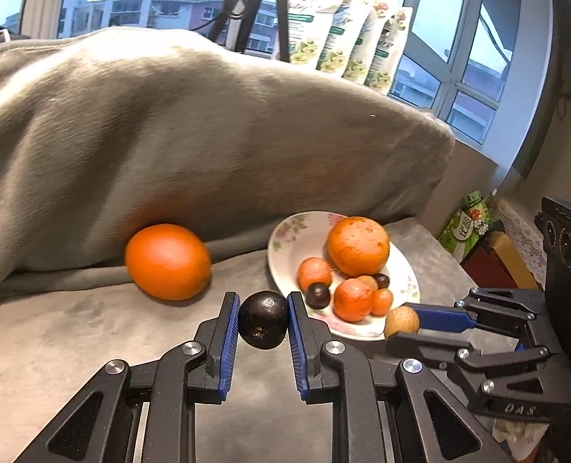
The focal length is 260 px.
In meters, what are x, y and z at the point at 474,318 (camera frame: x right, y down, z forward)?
(0.133, 0.059, 0.134)

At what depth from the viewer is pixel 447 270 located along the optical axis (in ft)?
1.175

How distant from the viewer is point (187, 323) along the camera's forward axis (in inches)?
7.62

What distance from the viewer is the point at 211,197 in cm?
20.4

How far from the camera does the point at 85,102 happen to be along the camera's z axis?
0.105m

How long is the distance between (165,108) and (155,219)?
0.092 metres

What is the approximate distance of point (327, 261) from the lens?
296 millimetres

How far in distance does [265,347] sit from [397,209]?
36.4cm

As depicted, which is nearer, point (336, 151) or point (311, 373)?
point (311, 373)

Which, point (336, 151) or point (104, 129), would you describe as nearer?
point (104, 129)

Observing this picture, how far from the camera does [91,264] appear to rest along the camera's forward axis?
0.615 ft

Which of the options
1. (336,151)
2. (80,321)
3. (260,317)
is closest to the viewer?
(260,317)

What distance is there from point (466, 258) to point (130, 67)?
887mm

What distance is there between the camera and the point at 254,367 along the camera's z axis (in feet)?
0.595

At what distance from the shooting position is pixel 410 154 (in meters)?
0.329

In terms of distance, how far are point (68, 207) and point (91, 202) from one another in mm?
19

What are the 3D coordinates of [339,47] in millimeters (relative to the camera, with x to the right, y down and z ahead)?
(101, -319, 353)

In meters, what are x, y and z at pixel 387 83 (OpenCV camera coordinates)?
(0.217, -0.303, 0.432)

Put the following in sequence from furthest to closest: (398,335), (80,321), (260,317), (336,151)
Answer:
(336,151)
(80,321)
(398,335)
(260,317)

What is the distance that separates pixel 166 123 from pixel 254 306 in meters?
0.135

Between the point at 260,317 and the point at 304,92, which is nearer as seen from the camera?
the point at 260,317

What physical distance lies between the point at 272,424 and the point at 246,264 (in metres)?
0.160

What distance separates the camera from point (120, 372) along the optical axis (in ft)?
0.189
